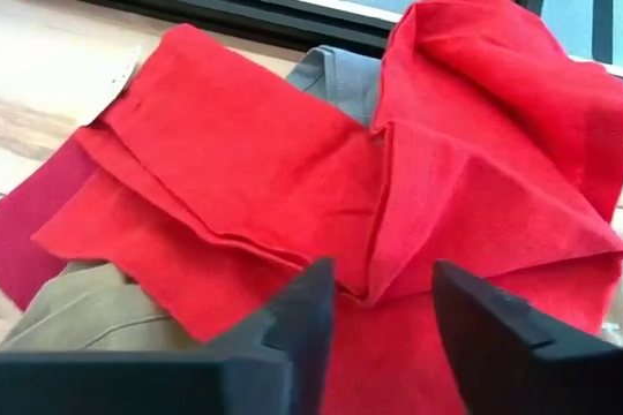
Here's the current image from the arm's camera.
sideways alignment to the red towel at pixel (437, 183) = Right 19 mm.
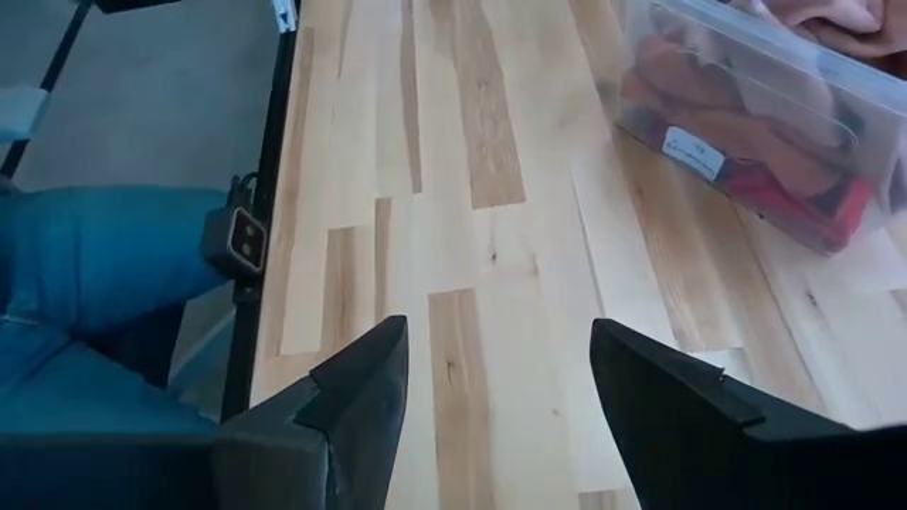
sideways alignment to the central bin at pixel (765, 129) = Right 196 mm.
